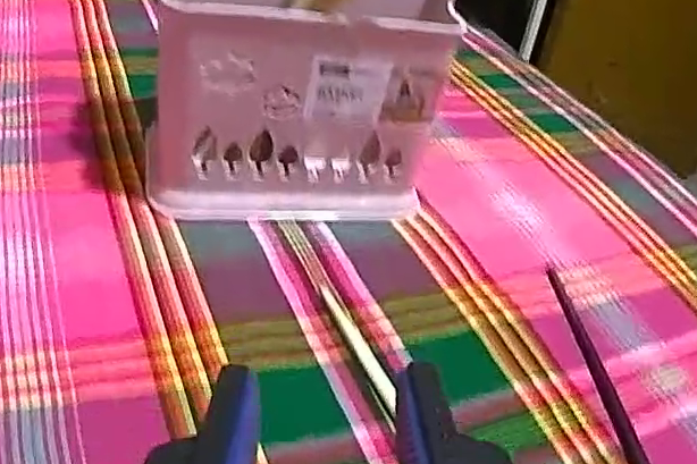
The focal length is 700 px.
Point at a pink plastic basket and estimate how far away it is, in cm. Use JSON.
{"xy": [285, 114], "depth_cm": 32.4}
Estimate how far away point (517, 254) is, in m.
0.360
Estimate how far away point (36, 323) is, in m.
0.263
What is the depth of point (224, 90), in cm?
31.0
